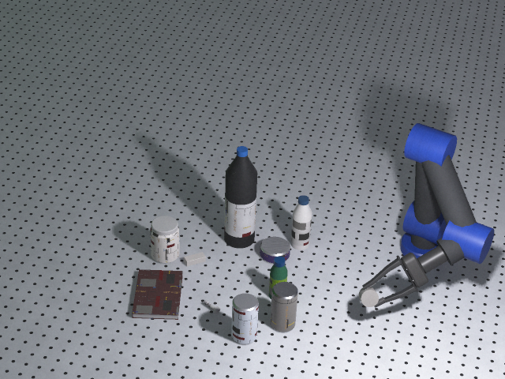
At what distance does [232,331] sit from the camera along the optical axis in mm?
2630

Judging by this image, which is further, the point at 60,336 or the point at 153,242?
the point at 153,242

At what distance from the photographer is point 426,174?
2.660 m

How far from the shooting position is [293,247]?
9.679ft

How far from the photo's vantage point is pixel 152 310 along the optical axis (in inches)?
106.26

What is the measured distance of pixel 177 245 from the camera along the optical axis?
2.858m

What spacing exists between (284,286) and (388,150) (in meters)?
0.898

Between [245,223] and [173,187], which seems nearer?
[245,223]

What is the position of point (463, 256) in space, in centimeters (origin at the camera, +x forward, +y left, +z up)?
(261.9, -53.5, -16.9)

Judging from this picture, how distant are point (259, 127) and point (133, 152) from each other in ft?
1.432

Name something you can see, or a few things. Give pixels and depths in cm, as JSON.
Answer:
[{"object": "can", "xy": [245, 318], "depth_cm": 257.5}, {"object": "cylinder", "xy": [368, 297], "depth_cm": 262.6}]

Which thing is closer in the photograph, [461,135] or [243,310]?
[243,310]

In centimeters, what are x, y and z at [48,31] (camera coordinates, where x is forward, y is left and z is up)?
(394.3, 77.8, 60.3)

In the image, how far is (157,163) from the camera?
326.5cm

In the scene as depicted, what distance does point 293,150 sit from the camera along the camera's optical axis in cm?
334.8

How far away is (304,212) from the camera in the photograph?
9.422 feet

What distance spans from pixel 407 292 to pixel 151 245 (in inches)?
28.26

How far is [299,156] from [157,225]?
0.671 metres
